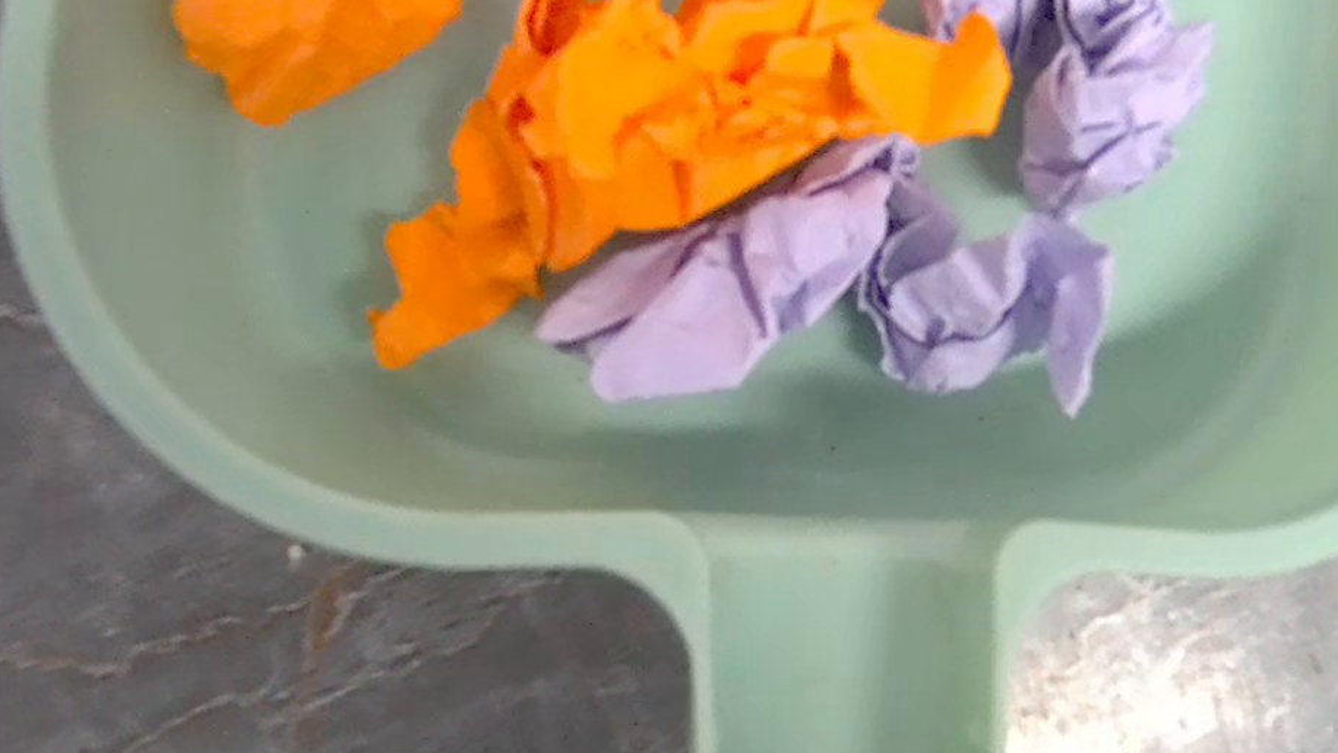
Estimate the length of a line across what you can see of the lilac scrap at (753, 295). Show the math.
Physical size ~ 1.5 cm
Edge pixels: (715, 218), (776, 342)
Size in the image = sqrt((776 - 715)**2 + (342 - 218)**2) = 138 px
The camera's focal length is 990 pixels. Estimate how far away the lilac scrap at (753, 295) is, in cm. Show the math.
Depth = focal length * physical size / size in the image = 990 * 1.5 / 138 = 10.8 cm
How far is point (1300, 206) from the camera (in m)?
0.125
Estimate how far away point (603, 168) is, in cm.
10.7
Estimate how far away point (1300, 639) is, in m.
0.143
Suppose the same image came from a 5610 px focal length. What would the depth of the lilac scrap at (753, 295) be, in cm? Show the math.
Depth = focal length * physical size / size in the image = 5610 * 1.5 / 138 = 61.0 cm
